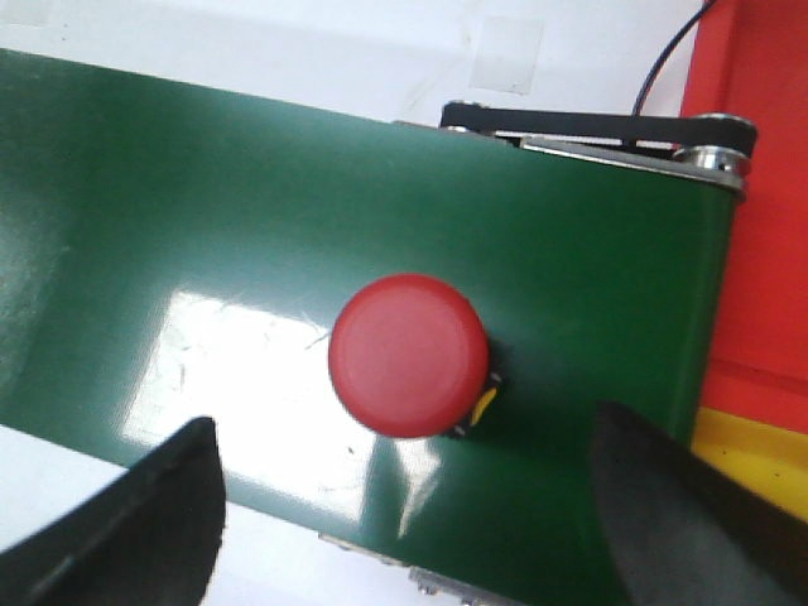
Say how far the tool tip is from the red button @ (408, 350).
2.2 cm
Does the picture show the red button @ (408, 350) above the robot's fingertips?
yes
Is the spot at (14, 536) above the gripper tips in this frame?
no
